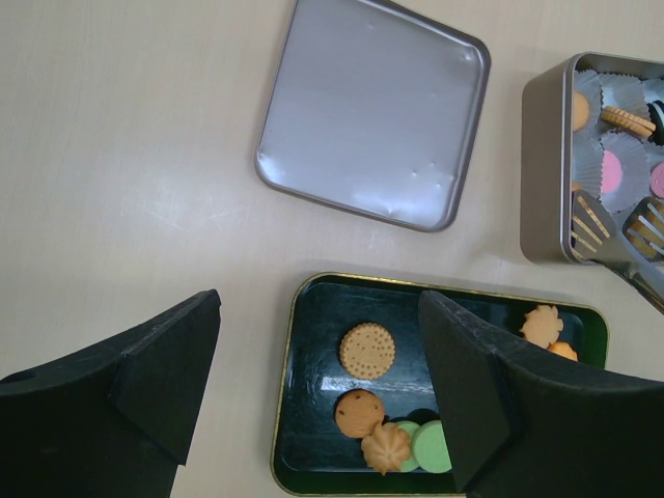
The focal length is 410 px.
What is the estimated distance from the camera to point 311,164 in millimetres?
341

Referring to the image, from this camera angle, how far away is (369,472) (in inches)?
13.94

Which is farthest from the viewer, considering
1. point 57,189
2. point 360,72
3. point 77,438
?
point 360,72

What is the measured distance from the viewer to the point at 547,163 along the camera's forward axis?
359mm

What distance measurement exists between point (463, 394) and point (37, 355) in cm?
32.1

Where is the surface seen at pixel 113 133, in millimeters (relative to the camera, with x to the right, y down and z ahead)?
(-169, -93, 308)

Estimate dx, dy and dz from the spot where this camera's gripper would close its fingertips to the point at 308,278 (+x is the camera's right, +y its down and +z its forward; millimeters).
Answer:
(-15, 2, 171)

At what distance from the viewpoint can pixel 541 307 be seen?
37.4cm

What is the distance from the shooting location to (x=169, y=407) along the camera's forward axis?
0.343ft

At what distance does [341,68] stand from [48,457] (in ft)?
1.136

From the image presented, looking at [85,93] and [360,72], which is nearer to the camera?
[85,93]

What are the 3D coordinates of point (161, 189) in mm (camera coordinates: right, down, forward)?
(-136, -51, 316)

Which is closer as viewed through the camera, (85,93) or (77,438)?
(77,438)

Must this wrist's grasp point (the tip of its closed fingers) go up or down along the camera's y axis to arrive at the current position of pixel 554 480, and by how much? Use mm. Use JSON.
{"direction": "down", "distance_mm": 20}

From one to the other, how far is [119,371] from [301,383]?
0.274m

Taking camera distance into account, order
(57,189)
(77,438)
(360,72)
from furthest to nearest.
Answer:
(360,72) > (57,189) > (77,438)

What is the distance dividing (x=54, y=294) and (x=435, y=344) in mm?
295

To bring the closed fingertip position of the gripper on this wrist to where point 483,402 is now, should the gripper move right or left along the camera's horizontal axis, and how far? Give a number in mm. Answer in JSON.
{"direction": "right", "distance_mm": 38}

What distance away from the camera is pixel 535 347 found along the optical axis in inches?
3.62

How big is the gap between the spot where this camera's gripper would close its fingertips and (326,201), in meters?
0.199

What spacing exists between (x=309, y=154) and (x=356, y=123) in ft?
0.163

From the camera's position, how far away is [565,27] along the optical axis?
0.402 metres

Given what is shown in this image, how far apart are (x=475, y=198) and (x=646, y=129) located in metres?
0.175

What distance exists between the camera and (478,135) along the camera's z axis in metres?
0.381

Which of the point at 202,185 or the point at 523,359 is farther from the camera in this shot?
the point at 202,185

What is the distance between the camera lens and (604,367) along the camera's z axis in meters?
0.389

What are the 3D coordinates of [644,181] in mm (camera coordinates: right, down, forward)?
(309, -74, 400)
